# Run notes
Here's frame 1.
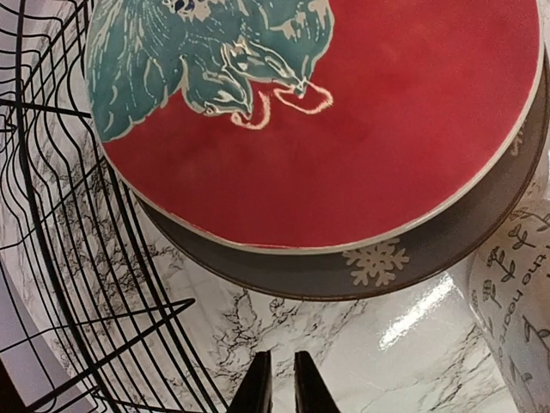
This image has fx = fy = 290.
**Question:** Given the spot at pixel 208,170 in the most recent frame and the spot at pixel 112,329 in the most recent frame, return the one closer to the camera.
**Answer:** The spot at pixel 208,170 in the most recent frame, by the look of it.

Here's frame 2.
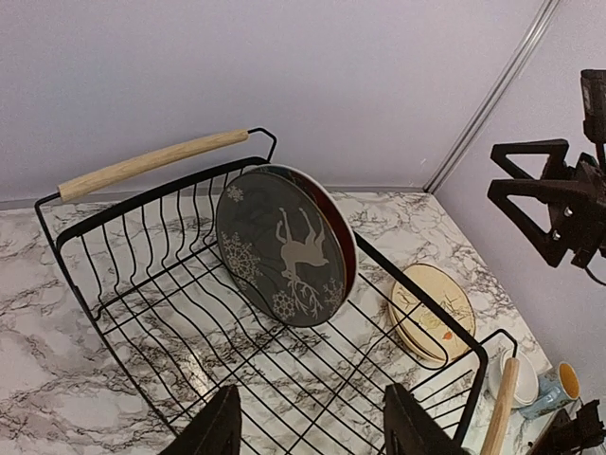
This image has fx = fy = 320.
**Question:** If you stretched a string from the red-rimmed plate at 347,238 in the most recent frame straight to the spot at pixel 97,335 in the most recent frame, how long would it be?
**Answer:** Around 13.4 inches.

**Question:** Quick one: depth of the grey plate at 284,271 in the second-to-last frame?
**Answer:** 4.5 inches or so.

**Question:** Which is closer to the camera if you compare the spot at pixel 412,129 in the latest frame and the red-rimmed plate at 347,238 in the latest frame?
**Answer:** The red-rimmed plate at 347,238 in the latest frame is the nearer one.

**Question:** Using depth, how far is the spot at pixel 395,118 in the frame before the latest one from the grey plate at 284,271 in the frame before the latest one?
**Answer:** roughly 2.9 inches

